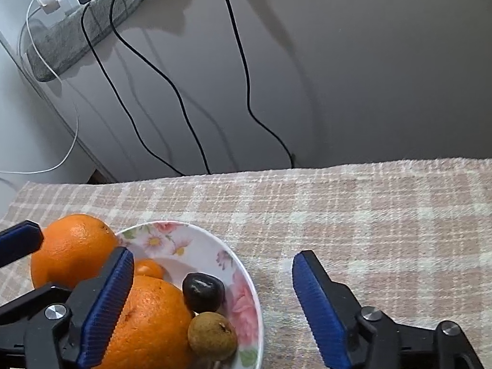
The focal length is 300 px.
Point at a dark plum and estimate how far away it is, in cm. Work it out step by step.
Pixel: (202, 290)
Endpoints: (182, 293), (225, 293)
Size in pixels = 225 − 182 = 43 px
Real size ≈ 2.4 cm
Depth = focal length × real size / size in pixels = 300 × 2.4 / 43 = 16.7 cm
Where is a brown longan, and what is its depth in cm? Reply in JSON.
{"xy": [212, 336], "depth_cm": 13.3}
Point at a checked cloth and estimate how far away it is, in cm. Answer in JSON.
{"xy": [424, 239], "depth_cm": 15.2}
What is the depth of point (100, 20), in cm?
36.6
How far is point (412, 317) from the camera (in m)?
0.126
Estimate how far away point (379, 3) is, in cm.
24.5
